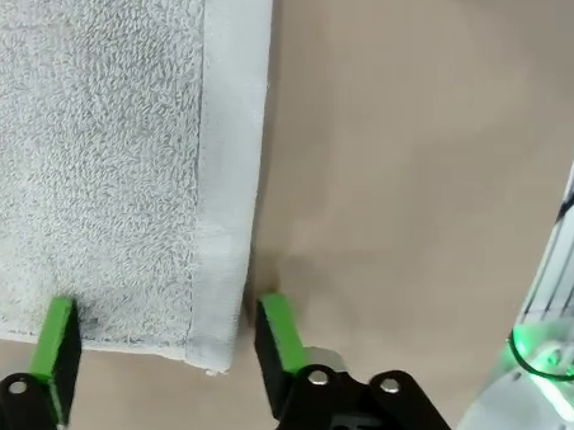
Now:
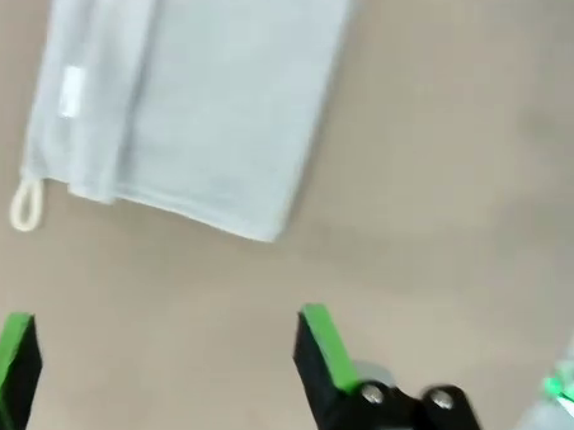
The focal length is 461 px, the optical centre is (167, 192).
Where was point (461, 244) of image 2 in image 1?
[132, 290]
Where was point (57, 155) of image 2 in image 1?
out of view
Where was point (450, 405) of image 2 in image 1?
on the gripper
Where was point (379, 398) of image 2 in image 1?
on the gripper
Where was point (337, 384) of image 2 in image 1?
on the gripper
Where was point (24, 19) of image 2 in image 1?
out of view
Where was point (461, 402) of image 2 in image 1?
on the gripper
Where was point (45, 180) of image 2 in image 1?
out of view
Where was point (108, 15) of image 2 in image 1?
out of view
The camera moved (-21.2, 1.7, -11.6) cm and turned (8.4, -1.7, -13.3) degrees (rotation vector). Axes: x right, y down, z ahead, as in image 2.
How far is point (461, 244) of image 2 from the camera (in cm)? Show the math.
Same point in image 1: (132, 290)
Lens distortion: too large to triangulate
Depth by eye ~ 26.2 cm
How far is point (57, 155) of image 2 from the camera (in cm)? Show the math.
Same point in image 1: out of view, so can't triangulate
Depth by eye ~ 28.8 cm
